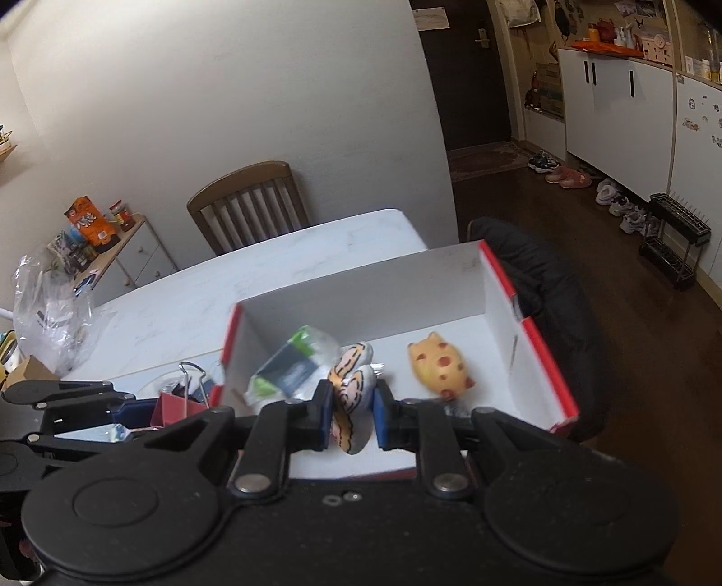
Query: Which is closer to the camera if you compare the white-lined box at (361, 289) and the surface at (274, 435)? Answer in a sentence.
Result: Looking at the white-lined box at (361, 289) and the surface at (274, 435), the camera sits closer to the surface at (274, 435).
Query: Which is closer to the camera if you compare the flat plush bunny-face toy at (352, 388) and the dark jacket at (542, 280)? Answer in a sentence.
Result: Looking at the flat plush bunny-face toy at (352, 388) and the dark jacket at (542, 280), the camera sits closer to the flat plush bunny-face toy.
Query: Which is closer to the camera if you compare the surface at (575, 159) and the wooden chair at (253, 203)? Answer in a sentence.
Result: Looking at the surface at (575, 159) and the wooden chair at (253, 203), the camera sits closer to the wooden chair at (253, 203).
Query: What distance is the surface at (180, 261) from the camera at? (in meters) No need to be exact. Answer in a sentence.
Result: The surface at (180, 261) appears at a camera distance of 1.42 m.
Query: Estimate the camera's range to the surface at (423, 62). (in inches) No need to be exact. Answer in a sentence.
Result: Looking through the camera, the surface at (423, 62) is about 38 in away.
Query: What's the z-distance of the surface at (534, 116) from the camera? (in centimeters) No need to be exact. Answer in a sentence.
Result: The camera is separated from the surface at (534, 116) by 215 cm.
